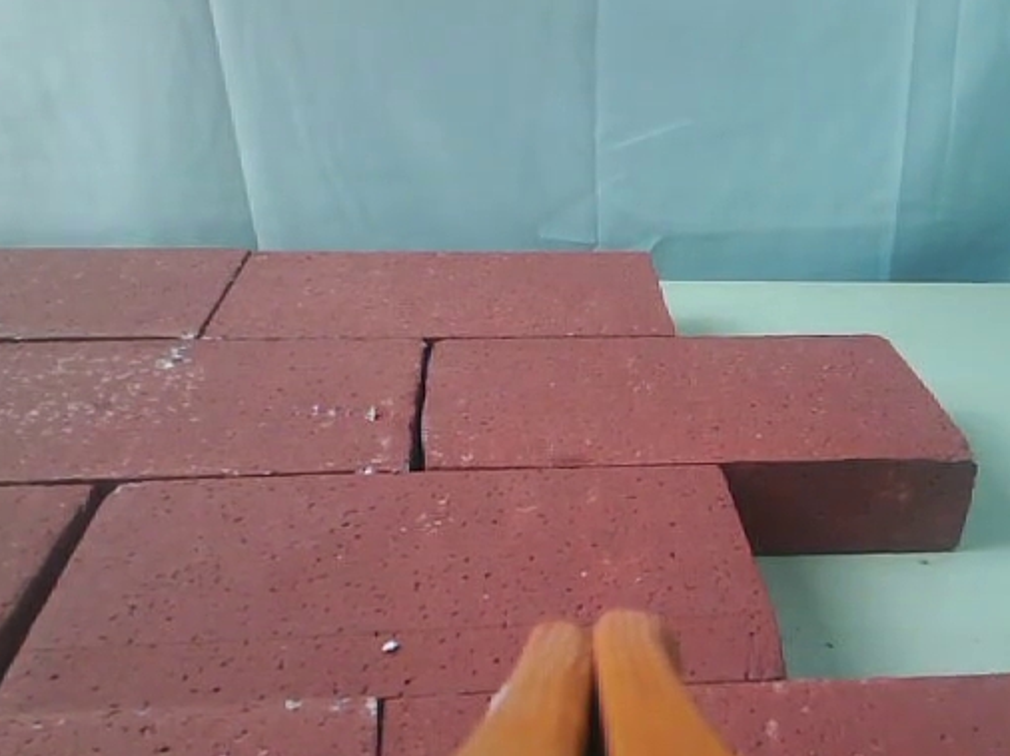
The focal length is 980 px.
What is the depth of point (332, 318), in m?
0.51
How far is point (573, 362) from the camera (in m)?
0.47
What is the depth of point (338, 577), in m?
0.34
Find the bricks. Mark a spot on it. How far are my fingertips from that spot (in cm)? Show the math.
Where the fingertips would meet: at (598, 691), depth ≈ 12.0 cm
Bricks: at (408, 565), depth ≈ 34.4 cm
Ahead = object depth - fingertip depth = 34.4 - 12.0 = 22.4 cm
Right of the fingertips ≈ -6.7 cm
Down from the fingertips ≈ 1.5 cm
Distance = sqrt(ahead^2 + right^2 + down^2) = sqrt(22.4^2 + (-6.7)^2 + 1.5^2) = 23.4 cm
